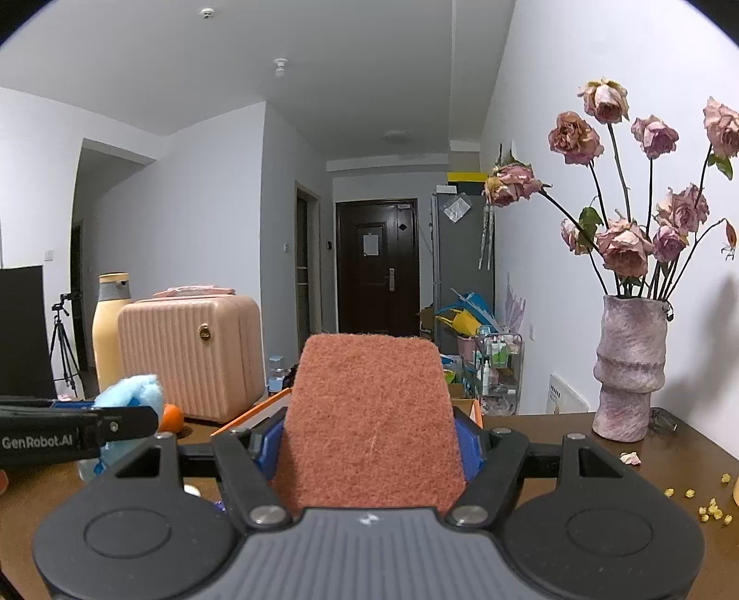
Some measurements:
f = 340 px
Operator: Need depth of the spot at pixel (278,165) from the camera. Answer in centimetres.
Robot: Depth: 296 centimetres.
Operator: Depth to the spot at pixel (350,219), please. Answer in centimetres.
Robot: 477 centimetres, roughly.
Operator: Is the spot at pixel (446,260) more than 500 centimetres from where the picture was taken?
Robot: No
Operator: If I'm looking through this camera, how far away is the spot at pixel (326,214)? Answer in centimetres.
Robot: Approximately 446 centimetres.
Operator: Need the closer of the spot at pixel (228,153) and the spot at pixel (134,92) to the camera.
Robot: The spot at pixel (134,92) is nearer the lens.
Operator: Report the depth value at the spot at pixel (382,296). Answer in centimetres.
Robot: 487 centimetres or so.
